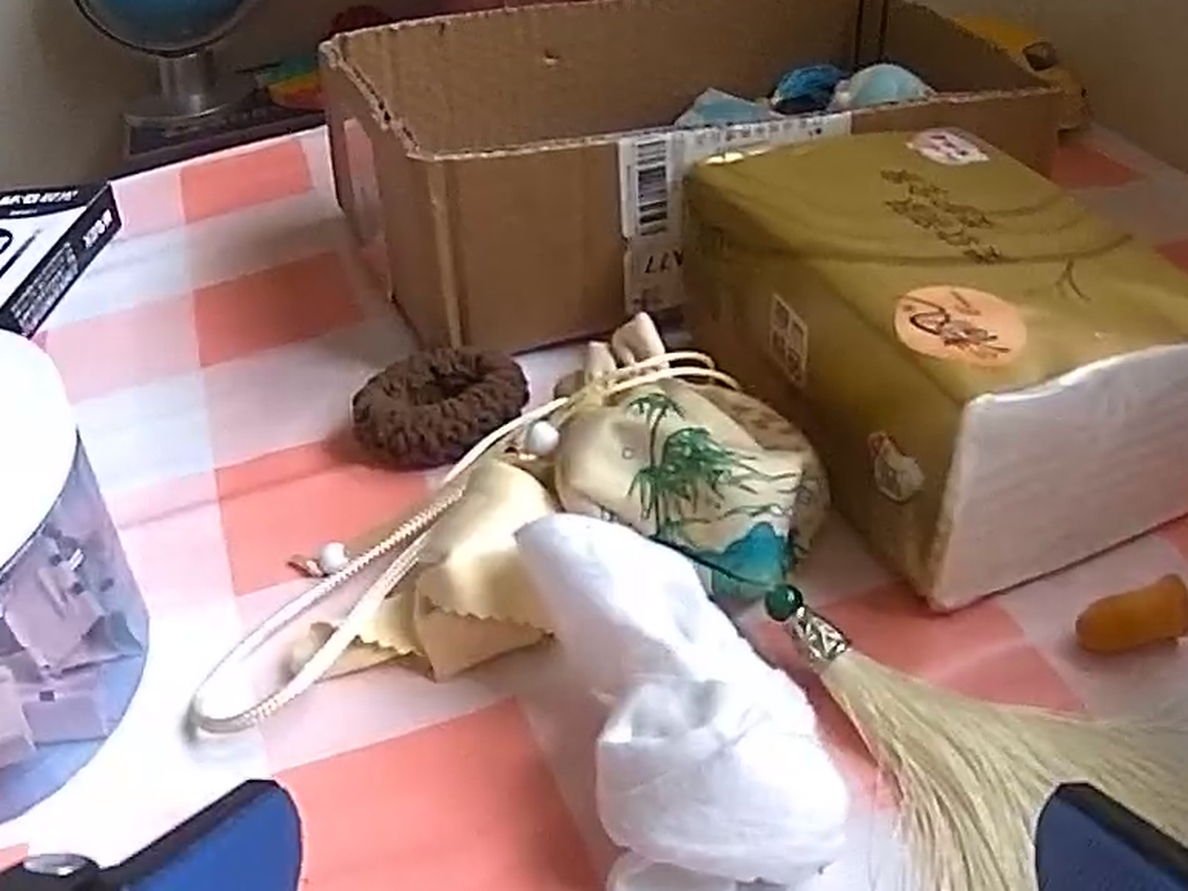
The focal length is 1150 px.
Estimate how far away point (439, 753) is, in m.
0.229
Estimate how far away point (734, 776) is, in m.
0.184
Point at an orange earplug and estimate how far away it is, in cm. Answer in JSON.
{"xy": [1137, 620], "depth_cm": 24.2}
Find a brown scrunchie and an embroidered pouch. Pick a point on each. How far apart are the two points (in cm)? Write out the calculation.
Brown scrunchie: pixel (436, 404), depth: about 31.2 cm
Embroidered pouch: pixel (683, 466), depth: about 24.4 cm
Offset in the image plane: about 7.0 cm
Depth offset = 31.2 - 24.4 = 6.8 cm
Distance = sqrt(offset in the image plane^2 + depth offset^2) = sqrt(7.0^2 + 6.8^2) = 9.8 cm
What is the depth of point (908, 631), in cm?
25.4
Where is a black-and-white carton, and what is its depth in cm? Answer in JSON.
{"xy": [20, 258], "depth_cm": 36.6}
